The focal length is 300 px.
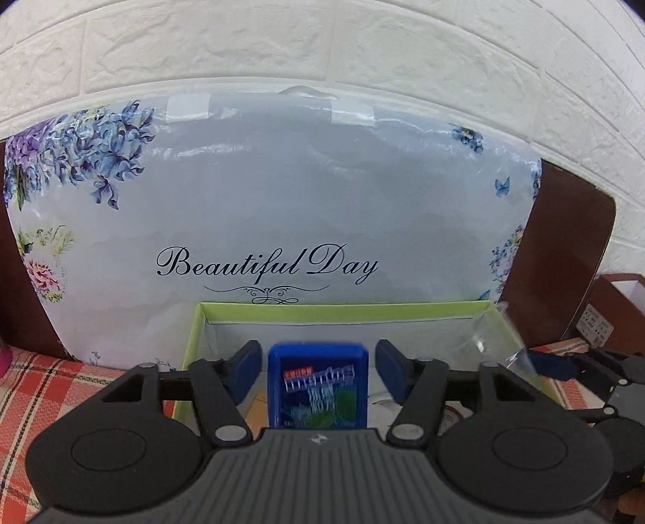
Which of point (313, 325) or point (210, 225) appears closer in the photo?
point (210, 225)

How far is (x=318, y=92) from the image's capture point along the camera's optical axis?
177 millimetres

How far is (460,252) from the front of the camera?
24.1 cm

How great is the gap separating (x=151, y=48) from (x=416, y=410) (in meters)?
0.25

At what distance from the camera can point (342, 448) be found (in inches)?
2.19

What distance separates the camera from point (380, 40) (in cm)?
16.5

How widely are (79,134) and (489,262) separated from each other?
0.36 meters

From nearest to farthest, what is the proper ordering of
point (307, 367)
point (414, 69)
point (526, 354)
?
point (307, 367) → point (414, 69) → point (526, 354)

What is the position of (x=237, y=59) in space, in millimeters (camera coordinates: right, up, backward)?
(-56, 147, -162)

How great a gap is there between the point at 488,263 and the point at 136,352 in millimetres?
358

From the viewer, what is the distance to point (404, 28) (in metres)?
0.16

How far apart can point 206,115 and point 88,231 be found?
0.13 m

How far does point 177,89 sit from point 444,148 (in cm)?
19.5

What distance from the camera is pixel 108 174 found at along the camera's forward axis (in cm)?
16.5

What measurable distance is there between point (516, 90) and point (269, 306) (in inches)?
11.58

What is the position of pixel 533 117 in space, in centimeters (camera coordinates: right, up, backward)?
(20.6, 14.8, -20.2)

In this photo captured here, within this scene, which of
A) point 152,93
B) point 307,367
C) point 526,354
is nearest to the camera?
point 307,367

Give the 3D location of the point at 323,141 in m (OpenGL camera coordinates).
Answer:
(0.003, 0.085, -0.181)

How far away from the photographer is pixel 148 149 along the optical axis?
164mm

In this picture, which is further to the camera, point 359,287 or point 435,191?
point 359,287

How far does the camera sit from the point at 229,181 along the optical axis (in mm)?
185

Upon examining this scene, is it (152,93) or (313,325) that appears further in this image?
(313,325)

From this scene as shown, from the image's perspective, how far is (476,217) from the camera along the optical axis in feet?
0.74
